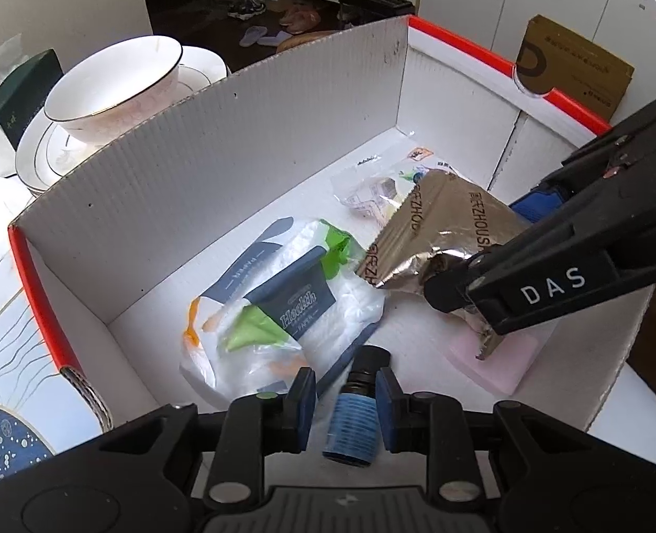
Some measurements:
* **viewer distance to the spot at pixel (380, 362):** 20.0 centimeters.
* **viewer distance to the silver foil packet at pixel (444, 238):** 17.9 centimeters.
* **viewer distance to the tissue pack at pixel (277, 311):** 18.2 centimeters.
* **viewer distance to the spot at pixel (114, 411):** 11.7 centimeters.
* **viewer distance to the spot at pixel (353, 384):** 18.8 centimeters.
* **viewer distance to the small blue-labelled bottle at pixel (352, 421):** 17.6 centimeters.
